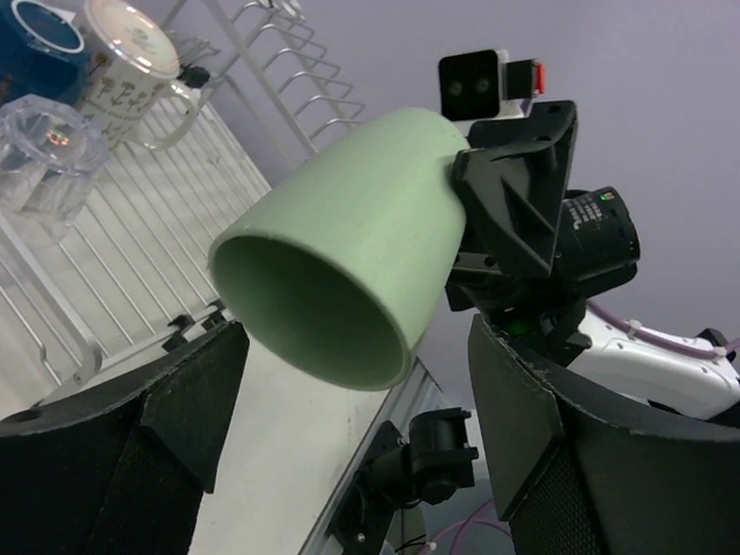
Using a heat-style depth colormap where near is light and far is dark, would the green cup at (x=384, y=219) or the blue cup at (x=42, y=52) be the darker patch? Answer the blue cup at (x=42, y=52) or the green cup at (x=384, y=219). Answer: the blue cup
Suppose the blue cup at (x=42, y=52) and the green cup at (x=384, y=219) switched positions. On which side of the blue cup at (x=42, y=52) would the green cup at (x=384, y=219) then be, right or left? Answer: left
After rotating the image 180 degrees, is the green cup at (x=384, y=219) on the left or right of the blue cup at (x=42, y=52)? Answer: left
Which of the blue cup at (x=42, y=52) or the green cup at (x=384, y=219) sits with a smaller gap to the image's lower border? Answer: the green cup
